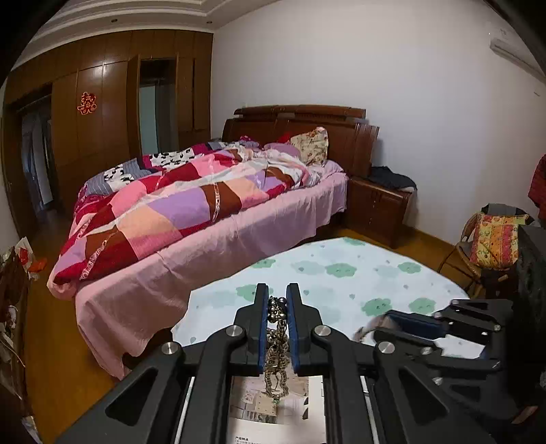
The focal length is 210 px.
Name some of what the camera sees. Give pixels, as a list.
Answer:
- chair (491, 246)
- beaded metal chain necklace (277, 345)
- band (367, 328)

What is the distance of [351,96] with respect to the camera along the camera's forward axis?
5.178 ft

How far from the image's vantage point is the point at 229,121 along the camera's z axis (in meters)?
2.552

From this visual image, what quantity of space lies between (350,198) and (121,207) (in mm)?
1603

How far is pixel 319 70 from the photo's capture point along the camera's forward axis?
1.638 m

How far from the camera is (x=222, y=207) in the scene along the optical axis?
36.48 inches

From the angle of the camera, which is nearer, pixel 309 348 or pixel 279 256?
pixel 309 348

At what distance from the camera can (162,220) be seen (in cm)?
73.1

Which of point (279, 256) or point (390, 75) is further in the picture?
point (390, 75)

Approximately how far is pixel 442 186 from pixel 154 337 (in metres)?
2.245

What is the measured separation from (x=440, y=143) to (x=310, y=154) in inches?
46.37

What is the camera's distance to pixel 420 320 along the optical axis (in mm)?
127

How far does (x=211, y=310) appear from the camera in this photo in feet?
1.088

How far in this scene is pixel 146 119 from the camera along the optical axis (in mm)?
2747

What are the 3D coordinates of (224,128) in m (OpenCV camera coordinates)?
(-0.706, -1.492, 2.612)

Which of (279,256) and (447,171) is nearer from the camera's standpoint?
(279,256)

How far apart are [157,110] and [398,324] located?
411.4 centimetres

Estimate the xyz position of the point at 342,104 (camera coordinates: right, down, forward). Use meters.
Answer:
(0.652, -1.269, 1.675)
